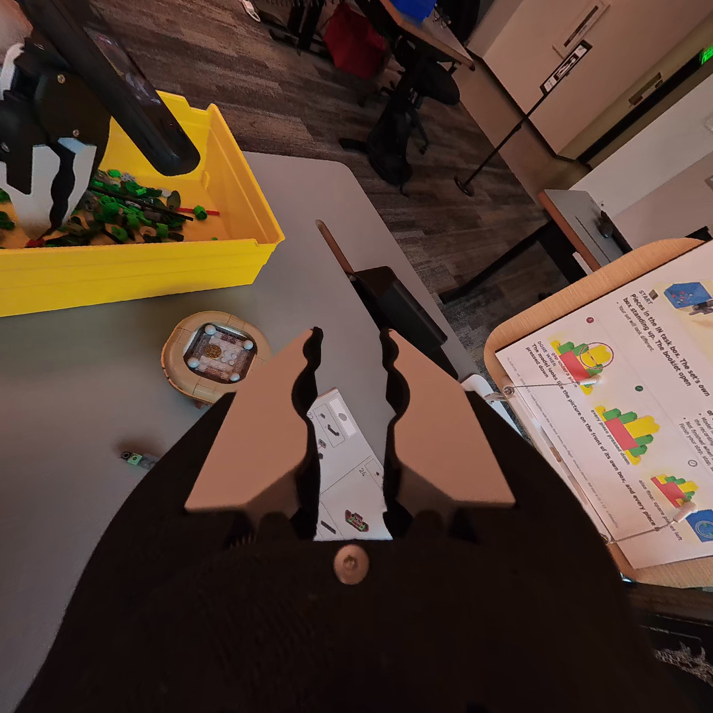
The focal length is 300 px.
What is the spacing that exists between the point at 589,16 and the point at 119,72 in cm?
770.3

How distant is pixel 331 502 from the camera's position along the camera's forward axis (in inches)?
13.46

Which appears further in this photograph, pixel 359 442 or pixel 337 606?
pixel 359 442

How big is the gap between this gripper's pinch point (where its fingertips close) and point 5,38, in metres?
0.308

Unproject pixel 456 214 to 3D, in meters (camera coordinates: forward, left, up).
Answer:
(2.539, -0.849, 1.206)

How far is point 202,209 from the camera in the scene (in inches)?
15.94

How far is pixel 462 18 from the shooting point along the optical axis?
2.185 metres

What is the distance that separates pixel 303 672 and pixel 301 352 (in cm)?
8.7

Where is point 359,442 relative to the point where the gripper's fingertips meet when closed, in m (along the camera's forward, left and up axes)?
(0.242, -0.005, -0.127)

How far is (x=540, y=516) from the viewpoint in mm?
61

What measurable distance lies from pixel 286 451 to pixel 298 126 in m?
2.397

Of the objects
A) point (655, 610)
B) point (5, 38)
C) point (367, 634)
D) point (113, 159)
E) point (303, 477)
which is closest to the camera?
point (367, 634)

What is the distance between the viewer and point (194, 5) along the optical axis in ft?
6.236

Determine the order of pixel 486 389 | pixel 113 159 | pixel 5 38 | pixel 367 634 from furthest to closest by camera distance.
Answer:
pixel 486 389 → pixel 113 159 → pixel 5 38 → pixel 367 634

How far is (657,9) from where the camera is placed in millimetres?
4212

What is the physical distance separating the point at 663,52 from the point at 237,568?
7612 millimetres

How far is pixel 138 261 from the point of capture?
272 mm

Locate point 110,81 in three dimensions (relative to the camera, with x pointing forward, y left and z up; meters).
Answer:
(0.203, 0.167, 0.187)

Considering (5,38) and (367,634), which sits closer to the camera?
(367,634)

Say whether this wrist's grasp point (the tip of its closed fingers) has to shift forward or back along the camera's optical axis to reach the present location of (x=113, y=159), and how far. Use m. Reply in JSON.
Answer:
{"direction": "forward", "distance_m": 0.212}

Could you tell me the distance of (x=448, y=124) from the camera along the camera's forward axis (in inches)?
134.35

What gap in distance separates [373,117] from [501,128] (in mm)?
3142

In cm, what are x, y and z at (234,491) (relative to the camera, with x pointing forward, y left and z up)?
(6.6, 2.7, -3.0)

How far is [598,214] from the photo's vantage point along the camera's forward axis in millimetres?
1590

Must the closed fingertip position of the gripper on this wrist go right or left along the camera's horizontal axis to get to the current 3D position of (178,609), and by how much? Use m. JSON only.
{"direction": "left", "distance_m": 0.025}

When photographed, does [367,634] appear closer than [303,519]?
Yes

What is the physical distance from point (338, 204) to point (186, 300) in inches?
14.39
